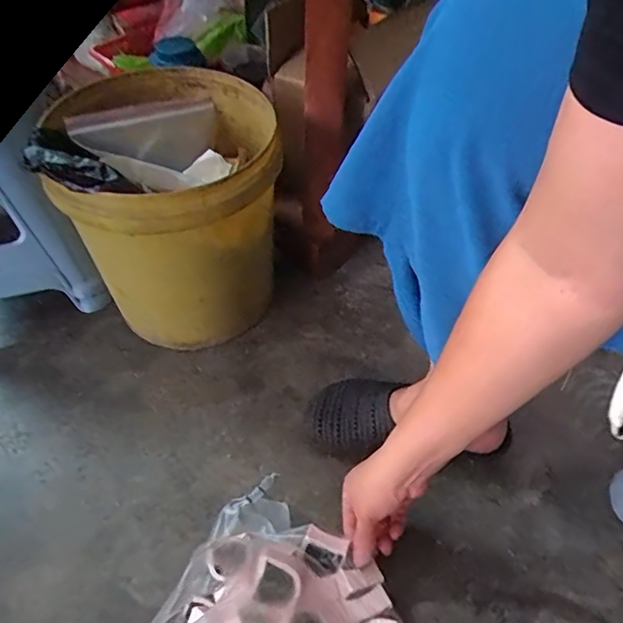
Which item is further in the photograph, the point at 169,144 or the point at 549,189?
the point at 169,144

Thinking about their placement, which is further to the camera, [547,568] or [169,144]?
[169,144]

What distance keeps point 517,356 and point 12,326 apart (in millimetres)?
687

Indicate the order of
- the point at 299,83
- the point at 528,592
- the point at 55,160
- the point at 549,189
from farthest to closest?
the point at 299,83 > the point at 528,592 > the point at 55,160 > the point at 549,189

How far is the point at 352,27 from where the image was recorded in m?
0.61

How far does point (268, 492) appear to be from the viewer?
59.5 cm

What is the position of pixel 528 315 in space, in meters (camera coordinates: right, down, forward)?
(0.153, 0.003, 0.353)

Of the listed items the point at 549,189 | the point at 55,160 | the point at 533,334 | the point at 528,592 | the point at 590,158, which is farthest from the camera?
the point at 528,592

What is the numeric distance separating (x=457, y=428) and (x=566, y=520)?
0.930 ft

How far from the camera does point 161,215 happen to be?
19.95 inches

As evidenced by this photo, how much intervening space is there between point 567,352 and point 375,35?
494 millimetres

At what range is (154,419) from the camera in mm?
652

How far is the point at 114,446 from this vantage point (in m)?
0.63

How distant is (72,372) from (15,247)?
0.582ft

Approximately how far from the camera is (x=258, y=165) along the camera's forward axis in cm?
55.6

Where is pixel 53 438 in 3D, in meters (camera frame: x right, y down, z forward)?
(-0.326, 0.160, 0.635)

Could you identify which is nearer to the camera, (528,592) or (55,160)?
(55,160)

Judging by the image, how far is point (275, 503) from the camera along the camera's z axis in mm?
592

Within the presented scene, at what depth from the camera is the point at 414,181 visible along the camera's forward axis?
0.43m

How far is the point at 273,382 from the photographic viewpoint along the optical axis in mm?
712

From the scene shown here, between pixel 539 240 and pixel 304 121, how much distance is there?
39.3cm

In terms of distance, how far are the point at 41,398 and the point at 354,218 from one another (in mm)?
470

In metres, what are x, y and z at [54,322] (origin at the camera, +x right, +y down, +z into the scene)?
(-0.382, 0.016, 0.746)
